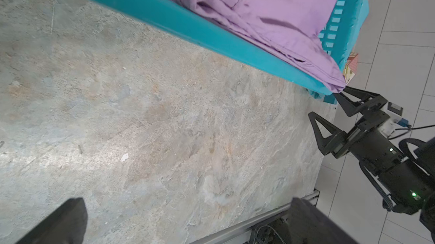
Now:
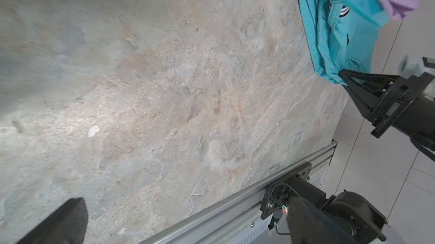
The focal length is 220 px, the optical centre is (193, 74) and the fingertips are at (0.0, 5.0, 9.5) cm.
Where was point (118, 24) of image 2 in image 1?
[150, 84]
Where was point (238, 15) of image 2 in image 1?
[230, 78]
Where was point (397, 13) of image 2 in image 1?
[334, 88]
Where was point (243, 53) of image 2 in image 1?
[233, 106]
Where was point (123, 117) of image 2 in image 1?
[145, 148]
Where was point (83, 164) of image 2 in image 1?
[113, 182]
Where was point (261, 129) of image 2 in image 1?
[247, 170]
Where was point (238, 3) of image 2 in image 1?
[230, 70]
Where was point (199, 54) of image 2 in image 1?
[201, 105]
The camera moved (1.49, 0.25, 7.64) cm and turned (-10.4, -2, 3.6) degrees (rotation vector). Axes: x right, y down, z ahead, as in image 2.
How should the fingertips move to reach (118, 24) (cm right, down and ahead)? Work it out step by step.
Same point in image 1: (150, 84)
Lens distortion: small
Corrected for the turn = (150, 84) rotated by (10.4, 2, -3.6) degrees = (157, 46)
Disparity in x = 157 - 118 = 39 px
Pixels from centre = 157 - 193 = -36 px
Depth = (focal length * move right - pixels from centre * move ahead) / disparity = (220 * 1.49 - (-36) * 7.64) / 39 = (327.8 - (-275.04)) / 39 = 602.84 / 39 = 15.5 cm
Right of the camera ≈ -5.3 cm
Down from the camera ≈ -3.2 cm
Offset = (right, down, depth) - fingertips = (-5.3, -3.2, 15.5) - (0.0, 5.0, 9.5) = (-5.3, -8.2, 6.0) cm
Between the fingers? no
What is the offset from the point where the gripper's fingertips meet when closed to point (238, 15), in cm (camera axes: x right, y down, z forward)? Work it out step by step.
Same point in image 1: (230, 78)
Lens distortion: small, but non-square pixels can throw off triangulation
Depth by eye ≈ 23.0 cm
Right of the camera ≈ 4.8 cm
Down from the camera ≈ -5.8 cm
Offset = (right, down, depth) - fingertips = (4.8, -5.8, 23.0) - (0.0, 5.0, 9.5) = (4.8, -10.8, 13.5) cm
Between the fingers? no
